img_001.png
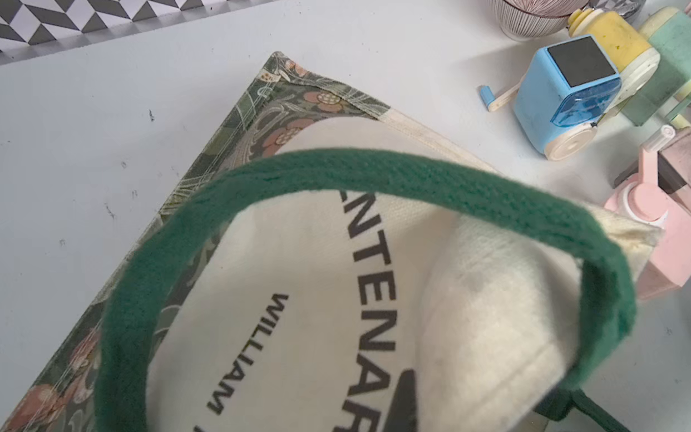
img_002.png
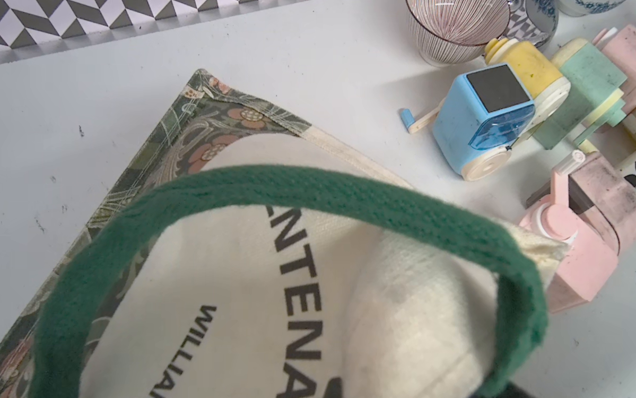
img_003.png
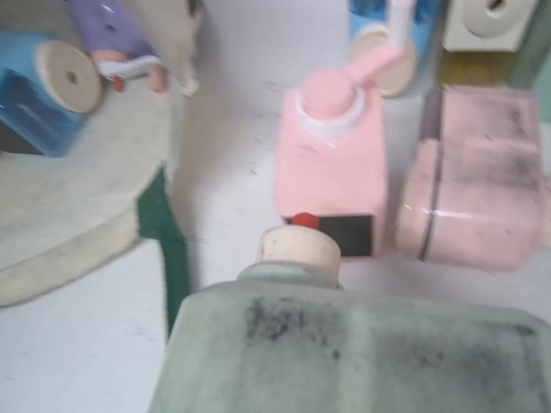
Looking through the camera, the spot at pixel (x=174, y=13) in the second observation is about eighteen inches away.
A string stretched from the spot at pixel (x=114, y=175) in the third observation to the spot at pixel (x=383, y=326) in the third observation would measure ten inches.
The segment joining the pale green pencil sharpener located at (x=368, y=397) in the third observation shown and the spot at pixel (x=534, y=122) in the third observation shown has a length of seven inches.
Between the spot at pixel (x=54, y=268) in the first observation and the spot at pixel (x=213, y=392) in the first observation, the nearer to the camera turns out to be the spot at pixel (x=213, y=392) in the first observation.
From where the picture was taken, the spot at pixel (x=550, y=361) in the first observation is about three inches away.
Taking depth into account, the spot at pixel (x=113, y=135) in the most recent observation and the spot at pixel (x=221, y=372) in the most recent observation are eleven inches apart.
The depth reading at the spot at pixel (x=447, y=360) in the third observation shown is two inches.
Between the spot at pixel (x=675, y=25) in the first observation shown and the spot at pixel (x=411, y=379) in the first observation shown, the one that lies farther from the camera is the spot at pixel (x=675, y=25) in the first observation shown.
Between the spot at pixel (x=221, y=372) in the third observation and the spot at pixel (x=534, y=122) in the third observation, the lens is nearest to the spot at pixel (x=221, y=372) in the third observation.
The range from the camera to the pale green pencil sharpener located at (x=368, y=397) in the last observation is two inches.
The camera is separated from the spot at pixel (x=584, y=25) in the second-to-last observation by twenty-one inches.
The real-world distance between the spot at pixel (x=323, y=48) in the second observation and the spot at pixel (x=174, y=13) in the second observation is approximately eight inches.
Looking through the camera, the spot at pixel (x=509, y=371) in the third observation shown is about two inches away.
